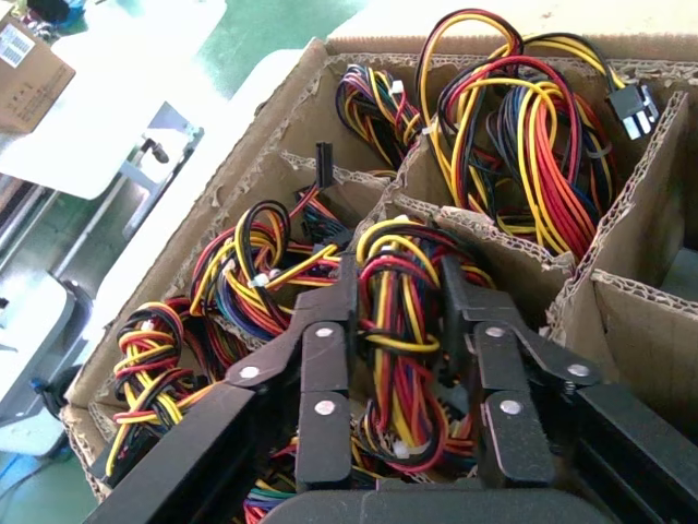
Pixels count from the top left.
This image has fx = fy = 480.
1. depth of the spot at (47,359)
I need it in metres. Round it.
Around 1.57 m.
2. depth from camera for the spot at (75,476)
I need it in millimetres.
I'd estimate 1579 mm.
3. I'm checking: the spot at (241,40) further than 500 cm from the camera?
No
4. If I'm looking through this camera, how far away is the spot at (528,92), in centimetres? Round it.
I'd estimate 18 cm.
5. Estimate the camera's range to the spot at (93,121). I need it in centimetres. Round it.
Looks like 124 cm.
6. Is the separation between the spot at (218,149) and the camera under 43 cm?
No
